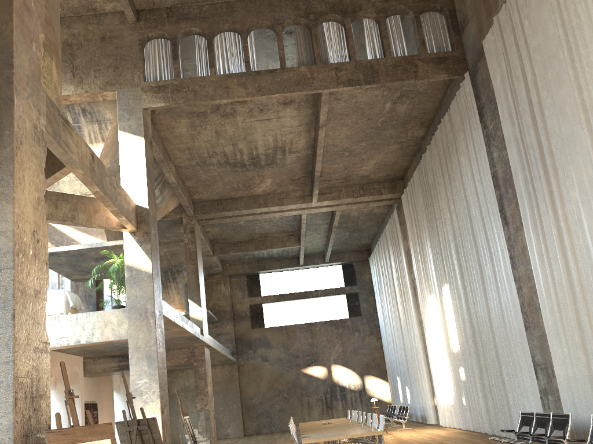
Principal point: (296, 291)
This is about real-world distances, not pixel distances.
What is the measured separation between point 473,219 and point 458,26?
191 inches

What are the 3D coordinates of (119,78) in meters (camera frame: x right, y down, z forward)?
(-4.32, -5.18, 12.39)

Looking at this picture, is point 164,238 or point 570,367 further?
point 164,238

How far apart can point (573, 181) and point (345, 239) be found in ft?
59.2

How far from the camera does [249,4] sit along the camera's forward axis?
12.8m

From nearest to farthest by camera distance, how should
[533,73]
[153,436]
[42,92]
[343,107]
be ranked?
[42,92] → [153,436] → [533,73] → [343,107]

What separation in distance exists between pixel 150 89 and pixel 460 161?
7963 mm

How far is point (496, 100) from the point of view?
36.8 feet

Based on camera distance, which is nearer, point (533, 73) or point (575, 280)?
point (575, 280)

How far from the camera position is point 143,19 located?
41.8 feet

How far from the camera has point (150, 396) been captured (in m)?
10.8

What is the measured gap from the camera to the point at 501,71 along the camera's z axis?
34.3 feet

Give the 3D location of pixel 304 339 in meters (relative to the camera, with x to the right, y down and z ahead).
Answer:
(0.46, 2.69, 27.88)

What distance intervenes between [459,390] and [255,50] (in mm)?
11166

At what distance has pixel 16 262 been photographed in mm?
4349

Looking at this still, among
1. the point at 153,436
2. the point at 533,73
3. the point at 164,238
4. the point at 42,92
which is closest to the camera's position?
the point at 42,92

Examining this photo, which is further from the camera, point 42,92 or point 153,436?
point 153,436

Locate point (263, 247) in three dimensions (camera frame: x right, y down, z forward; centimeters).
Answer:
(-162, -209, 2473)

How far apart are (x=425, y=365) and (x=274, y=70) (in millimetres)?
11952

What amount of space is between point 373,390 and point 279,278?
1265 inches

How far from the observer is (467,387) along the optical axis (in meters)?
14.5

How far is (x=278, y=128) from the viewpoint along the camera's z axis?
1493 centimetres

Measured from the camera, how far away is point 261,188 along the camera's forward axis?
19.0 meters
